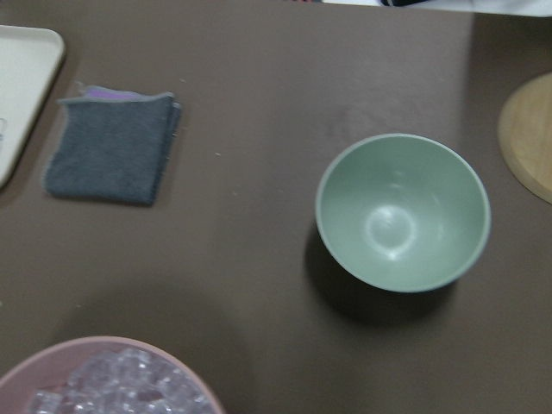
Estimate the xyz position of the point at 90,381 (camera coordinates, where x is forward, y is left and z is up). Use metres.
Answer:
(0.293, 0.137, -0.130)

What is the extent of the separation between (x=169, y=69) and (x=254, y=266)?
252mm

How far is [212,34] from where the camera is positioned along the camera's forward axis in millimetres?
470

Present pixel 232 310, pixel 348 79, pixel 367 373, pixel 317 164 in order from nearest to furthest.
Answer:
1. pixel 367 373
2. pixel 232 310
3. pixel 317 164
4. pixel 348 79

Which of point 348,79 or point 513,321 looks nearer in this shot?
point 513,321

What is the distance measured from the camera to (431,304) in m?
0.345

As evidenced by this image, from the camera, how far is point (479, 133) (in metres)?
0.394

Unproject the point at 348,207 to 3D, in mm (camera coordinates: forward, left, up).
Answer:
(363, -65, -2)

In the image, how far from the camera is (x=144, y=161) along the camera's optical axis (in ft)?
1.346

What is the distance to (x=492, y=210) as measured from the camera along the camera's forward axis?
367 mm

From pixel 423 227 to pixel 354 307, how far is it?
96 mm

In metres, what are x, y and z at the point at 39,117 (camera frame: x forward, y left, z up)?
(0.456, 0.272, 0.101)

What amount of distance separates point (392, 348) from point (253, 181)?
7.87 inches

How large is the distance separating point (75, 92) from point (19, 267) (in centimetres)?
20.6

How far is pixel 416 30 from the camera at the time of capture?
1.452 ft

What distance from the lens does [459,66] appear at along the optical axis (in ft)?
1.383

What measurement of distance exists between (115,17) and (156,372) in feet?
1.404

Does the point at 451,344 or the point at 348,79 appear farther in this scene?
the point at 348,79

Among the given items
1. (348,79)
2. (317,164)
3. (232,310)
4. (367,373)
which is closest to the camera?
(367,373)

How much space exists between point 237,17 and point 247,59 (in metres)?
0.063

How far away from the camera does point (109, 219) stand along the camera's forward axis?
1.326 feet

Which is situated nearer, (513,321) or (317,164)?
(513,321)

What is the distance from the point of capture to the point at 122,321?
36.8 cm
